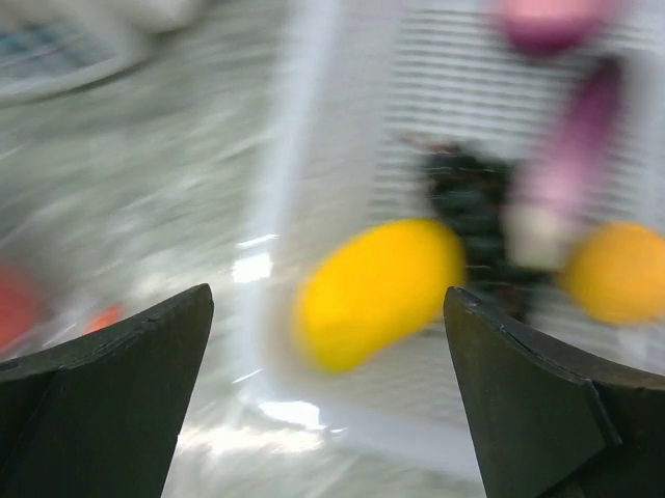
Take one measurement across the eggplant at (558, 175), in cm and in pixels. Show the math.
Physical size ≈ 14.6 cm
Edges: (518, 265), (613, 56)
Apparent size = √((613 - 518)² + (265 - 56)²) = 230 px
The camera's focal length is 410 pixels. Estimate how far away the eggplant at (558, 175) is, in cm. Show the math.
Depth = focal length × physical size / apparent size = 410 × 14.6 / 230 = 26.0 cm
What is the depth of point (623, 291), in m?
0.211
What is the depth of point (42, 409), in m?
0.067
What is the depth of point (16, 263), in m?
0.334
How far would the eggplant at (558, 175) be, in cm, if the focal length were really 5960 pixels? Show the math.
Depth = focal length × physical size / apparent size = 5960 × 14.6 / 230 = 378.3 cm
